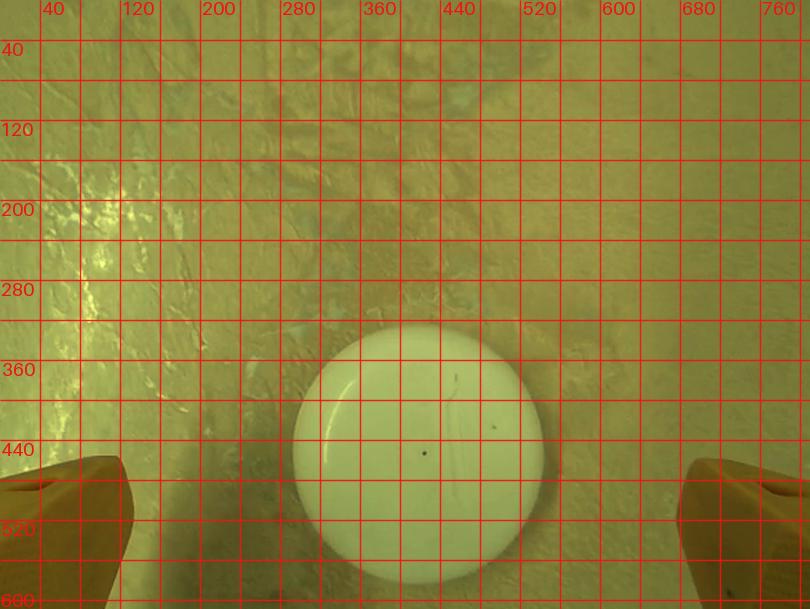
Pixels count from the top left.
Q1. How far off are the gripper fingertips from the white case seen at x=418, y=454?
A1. 15 mm in a straight line.

